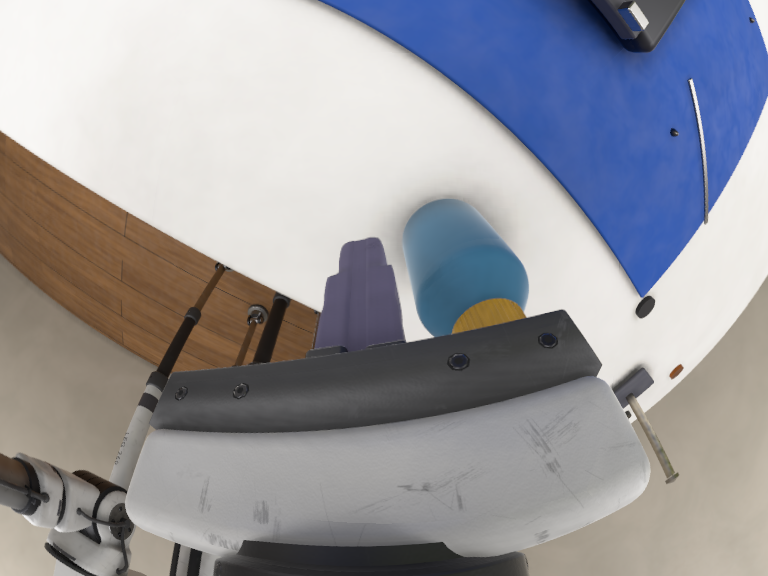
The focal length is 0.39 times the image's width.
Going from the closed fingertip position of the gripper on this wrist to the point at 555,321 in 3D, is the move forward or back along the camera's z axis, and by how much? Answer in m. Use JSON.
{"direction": "back", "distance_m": 0.090}

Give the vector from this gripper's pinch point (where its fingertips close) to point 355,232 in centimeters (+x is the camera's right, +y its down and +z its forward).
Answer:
(-1.6, -3.4, 11.3)

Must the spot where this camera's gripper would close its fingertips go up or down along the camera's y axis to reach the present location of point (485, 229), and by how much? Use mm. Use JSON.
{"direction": "up", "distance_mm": 24}

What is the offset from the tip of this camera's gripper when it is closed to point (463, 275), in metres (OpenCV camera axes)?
(0.055, 0.009, 0.015)

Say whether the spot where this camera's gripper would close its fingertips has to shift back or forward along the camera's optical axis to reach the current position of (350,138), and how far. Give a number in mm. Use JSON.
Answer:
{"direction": "forward", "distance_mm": 65}

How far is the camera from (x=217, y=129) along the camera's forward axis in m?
0.199

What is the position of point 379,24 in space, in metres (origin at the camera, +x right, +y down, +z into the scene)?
(-0.003, -0.188, 0.156)

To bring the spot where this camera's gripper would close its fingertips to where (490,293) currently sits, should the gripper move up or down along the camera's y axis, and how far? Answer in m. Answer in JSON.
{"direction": "down", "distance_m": 0.019}

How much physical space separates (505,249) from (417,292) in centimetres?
6.2

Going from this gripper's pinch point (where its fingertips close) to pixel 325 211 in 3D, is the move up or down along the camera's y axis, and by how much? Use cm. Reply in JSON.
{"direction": "up", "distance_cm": 5.0}

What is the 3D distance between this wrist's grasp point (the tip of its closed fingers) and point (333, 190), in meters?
0.116

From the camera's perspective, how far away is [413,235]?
229mm

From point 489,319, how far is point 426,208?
12.6 cm

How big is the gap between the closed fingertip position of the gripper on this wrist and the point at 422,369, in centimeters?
9.9

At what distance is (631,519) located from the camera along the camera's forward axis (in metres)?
0.744

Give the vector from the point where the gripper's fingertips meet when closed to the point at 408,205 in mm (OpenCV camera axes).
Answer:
(31, -55, 101)

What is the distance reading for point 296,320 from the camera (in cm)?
128.2

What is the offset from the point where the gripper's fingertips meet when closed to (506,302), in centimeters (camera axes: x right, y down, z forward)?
(7.7, 2.4, 0.4)

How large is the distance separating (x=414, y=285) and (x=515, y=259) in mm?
69

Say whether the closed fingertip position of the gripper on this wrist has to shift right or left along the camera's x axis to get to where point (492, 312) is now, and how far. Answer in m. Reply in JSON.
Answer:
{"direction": "right", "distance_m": 0.066}
